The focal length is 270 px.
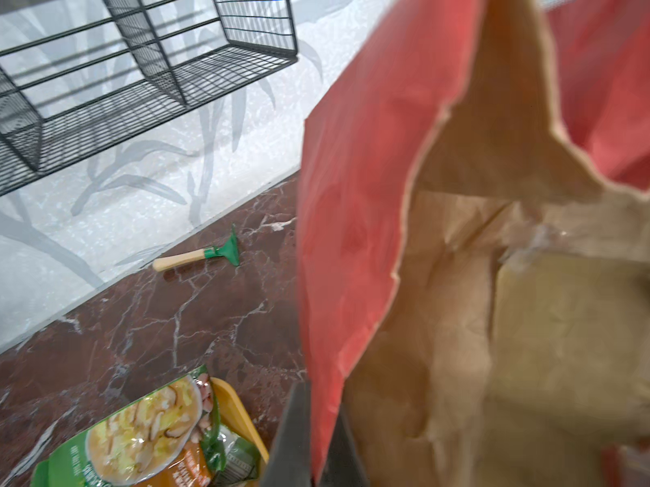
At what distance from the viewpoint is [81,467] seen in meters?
0.24

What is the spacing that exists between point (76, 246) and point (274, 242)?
0.33m

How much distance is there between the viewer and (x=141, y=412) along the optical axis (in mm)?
266

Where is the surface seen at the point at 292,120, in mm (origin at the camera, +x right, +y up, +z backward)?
(-72, 249, -587)

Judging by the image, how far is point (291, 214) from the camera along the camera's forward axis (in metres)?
0.55

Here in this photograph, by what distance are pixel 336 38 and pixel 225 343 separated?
57.5 centimetres

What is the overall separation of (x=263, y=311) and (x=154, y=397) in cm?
18.2

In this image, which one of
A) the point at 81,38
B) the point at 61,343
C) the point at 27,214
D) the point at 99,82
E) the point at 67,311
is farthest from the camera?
the point at 67,311

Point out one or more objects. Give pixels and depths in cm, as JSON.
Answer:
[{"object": "wooden handle", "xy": [199, 255], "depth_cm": 48.5}, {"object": "yellow tray", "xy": [237, 413], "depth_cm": 30.3}, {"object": "condiment packets", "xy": [136, 438], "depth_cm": 25.5}]

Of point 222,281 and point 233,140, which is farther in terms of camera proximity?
point 233,140

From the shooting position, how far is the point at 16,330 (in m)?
0.44

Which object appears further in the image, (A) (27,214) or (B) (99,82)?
(A) (27,214)

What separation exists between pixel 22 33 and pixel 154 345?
15.58 inches

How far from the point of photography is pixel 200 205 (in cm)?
55.1

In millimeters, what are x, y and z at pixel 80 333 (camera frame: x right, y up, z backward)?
(-404, -140, -433)

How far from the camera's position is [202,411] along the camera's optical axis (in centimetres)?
29.2

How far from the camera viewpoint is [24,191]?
36.3cm

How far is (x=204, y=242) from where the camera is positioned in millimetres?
522
